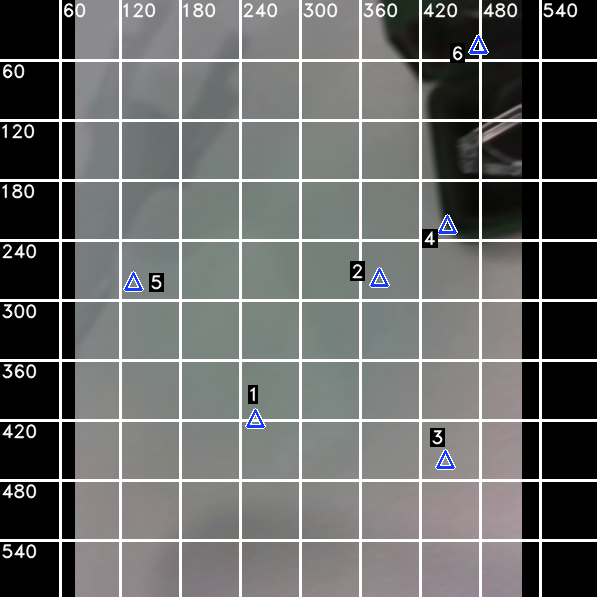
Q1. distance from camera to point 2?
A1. About 0.24 metres.

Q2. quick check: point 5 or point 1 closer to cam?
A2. Point 1.

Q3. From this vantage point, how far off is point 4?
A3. About 0.22 metres.

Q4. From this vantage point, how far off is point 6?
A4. About 0.20 metres.

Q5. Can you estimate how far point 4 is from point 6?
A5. About 0.06 metres.

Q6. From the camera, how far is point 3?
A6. About 0.22 metres.

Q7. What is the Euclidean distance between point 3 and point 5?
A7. About 0.18 metres.

